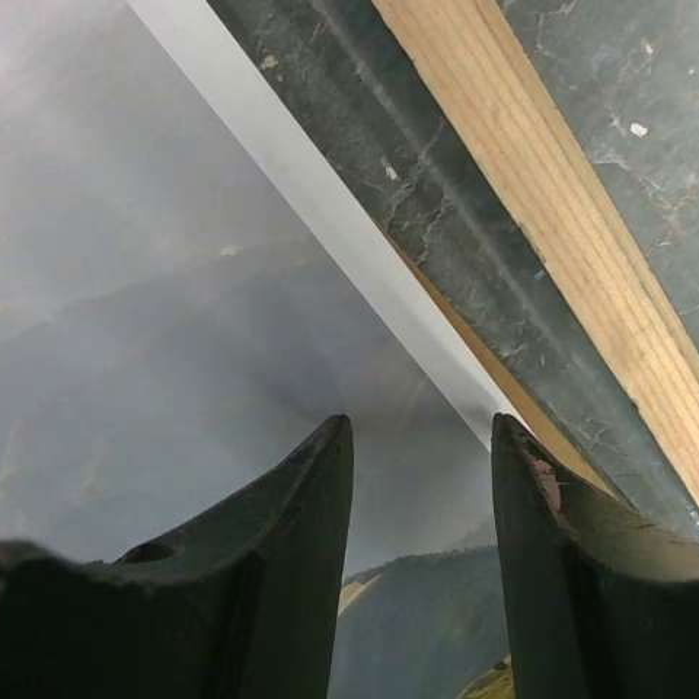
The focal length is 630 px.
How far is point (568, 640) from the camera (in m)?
0.068
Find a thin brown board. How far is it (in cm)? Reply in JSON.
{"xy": [455, 32], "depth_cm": 12.1}
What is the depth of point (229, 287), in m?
0.143
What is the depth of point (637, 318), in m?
0.145
